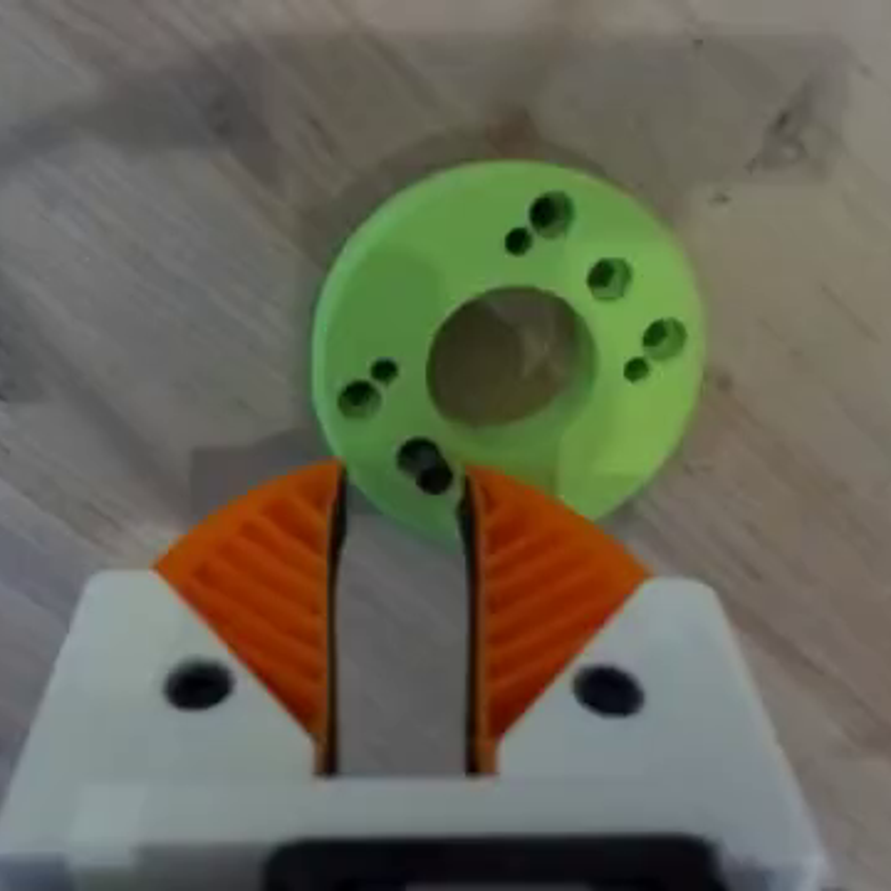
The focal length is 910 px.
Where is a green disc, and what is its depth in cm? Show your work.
Location: (501, 223)
Edge pixels: (314, 373), (700, 314)
Size in pixels = sqrt((700 - 314)**2 + (373 - 314)**2) = 390 px
True size ~ 8.7 cm
Distance from the camera = focal length * true size / size in pixels = 910 * 8.7 / 390 = 20.3 cm
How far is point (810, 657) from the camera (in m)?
0.25
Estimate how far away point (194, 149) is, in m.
0.20
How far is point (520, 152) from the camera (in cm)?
20.6
